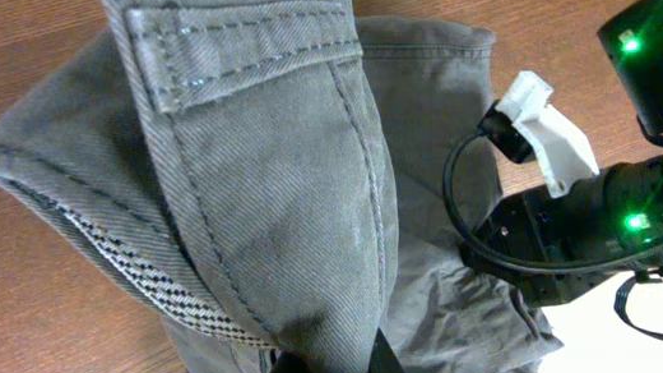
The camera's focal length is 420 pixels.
- Find the depth of the point at (497,96).
- 13.5 in.
- Find the depth of the point at (466,205).
- 13.0 in.
- Find the depth of the point at (19,248).
- 11.5 in.
- Find the depth of the point at (659,174).
- 7.7 in.
- Find the depth of the point at (349,367).
- 3.0 in.
- Find the depth of the point at (569,28).
- 13.9 in.
- In the actual world, the point at (466,205) is how far from the point at (659,174)?
- 5.7 in.
